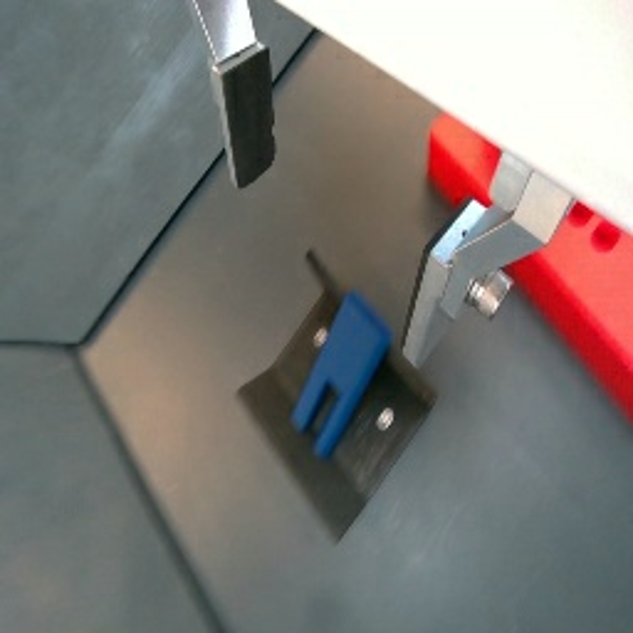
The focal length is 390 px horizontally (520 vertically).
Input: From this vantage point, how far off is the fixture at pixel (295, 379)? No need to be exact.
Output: 0.34 metres.
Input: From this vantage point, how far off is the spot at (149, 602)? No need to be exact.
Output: 0.31 metres.
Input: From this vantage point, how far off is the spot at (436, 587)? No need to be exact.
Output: 0.29 metres.
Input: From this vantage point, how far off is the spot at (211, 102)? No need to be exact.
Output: 0.40 metres.
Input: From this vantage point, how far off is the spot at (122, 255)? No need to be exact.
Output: 0.40 metres.
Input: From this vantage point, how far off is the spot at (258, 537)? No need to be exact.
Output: 0.33 metres.
